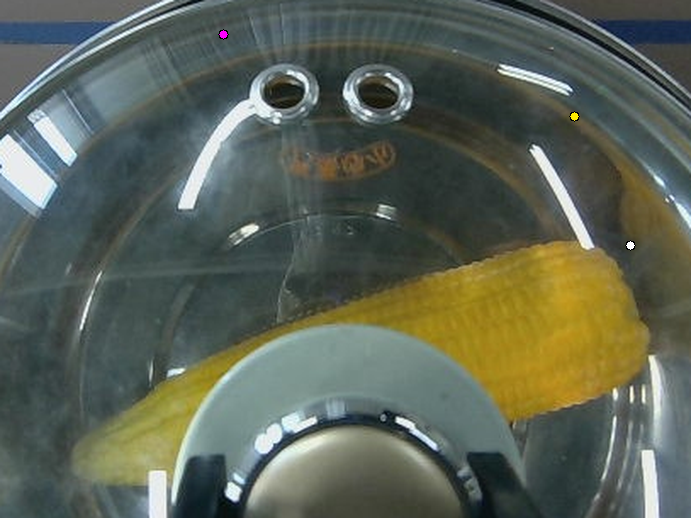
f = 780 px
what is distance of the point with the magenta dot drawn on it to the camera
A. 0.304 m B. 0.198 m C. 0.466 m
B. 0.198 m
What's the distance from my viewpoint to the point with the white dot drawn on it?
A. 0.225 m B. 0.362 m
A. 0.225 m
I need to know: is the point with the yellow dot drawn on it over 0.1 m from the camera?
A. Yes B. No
A. Yes
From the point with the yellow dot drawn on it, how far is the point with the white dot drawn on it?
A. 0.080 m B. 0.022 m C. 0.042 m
C. 0.042 m
